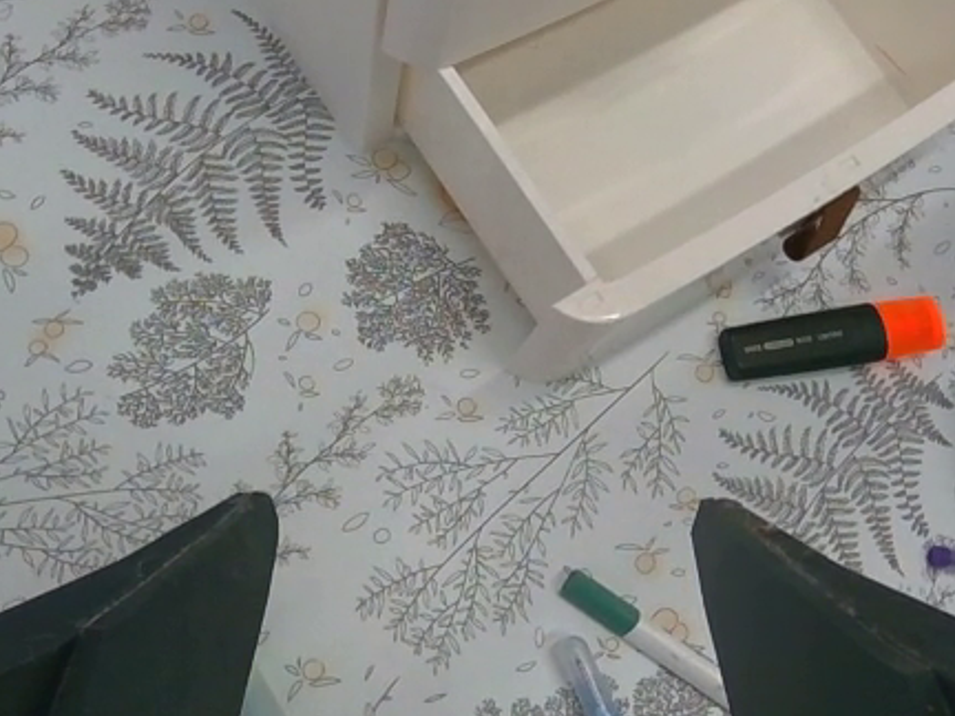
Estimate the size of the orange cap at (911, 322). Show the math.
True size ≈ 2.5 cm
Edge pixels: (906, 299), (919, 353)
Apparent size = √((919 - 906)² + (353 - 299)²) = 56 px
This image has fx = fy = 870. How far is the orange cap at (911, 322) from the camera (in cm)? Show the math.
Distance = focal length · true size / apparent size = 870 · 2.5 / 56 = 38.8 cm
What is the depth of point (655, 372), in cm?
37.5
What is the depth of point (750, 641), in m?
0.12
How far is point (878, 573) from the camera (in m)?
0.37
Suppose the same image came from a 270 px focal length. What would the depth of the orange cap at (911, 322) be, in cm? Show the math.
Distance = focal length · true size / apparent size = 270 · 2.5 / 56 = 12.1 cm
